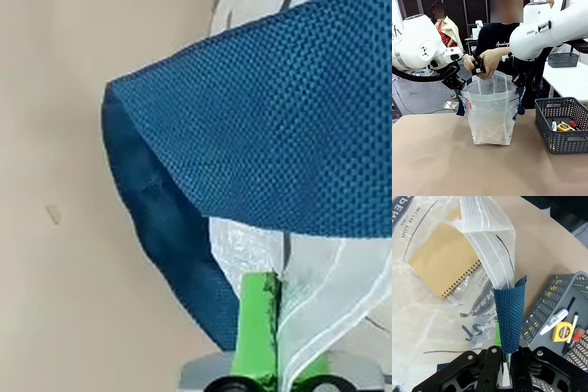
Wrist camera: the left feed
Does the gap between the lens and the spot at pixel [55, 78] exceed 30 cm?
yes

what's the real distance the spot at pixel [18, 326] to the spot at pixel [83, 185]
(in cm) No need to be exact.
10 cm

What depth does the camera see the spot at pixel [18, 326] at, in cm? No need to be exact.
The camera is 42 cm from the spot at pixel [18, 326].

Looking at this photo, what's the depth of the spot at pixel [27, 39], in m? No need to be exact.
Approximately 0.40 m.

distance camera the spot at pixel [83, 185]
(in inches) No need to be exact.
The camera is 16 in from the spot at pixel [83, 185].

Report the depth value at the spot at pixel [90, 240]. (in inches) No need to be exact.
The spot at pixel [90, 240] sits about 16 in away.

